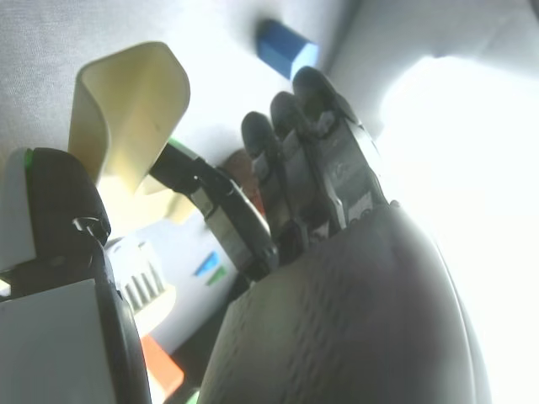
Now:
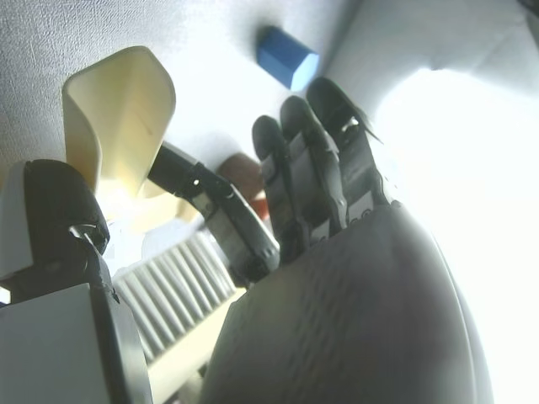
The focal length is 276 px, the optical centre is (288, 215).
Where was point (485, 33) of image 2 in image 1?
[487, 18]
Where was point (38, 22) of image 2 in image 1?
[43, 12]
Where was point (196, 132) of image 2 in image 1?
[200, 125]
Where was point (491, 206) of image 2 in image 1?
[503, 197]
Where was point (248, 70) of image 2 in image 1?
[249, 63]
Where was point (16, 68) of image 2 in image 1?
[23, 56]
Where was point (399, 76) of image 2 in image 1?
[403, 67]
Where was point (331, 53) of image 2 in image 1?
[334, 48]
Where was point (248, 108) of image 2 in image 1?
[250, 102]
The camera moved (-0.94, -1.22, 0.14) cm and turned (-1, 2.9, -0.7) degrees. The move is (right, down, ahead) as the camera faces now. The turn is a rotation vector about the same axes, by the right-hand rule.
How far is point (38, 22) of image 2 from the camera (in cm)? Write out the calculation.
Match in image 1: (43, 12)
Lens distortion: too large to triangulate
Depth ≈ 9.4 cm
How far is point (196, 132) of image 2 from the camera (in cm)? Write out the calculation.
Match in image 1: (200, 125)
Lens distortion: small
Without the rotation = (200, 125) rotated by (1, -2.9, 0.7) degrees = (185, 117)
Shift in y = 117 − 132 = -15 px
Pixels from centre = 117 − 215 = -98 px
Depth = (focal length × move down − pixels from centre × move ahead) / shift = (276 × (-1.22) − (-98) × 0.14) / (-15) = (-336.72 − (-13.72)) / (-15) = -323 / (-15) = 21.5 cm
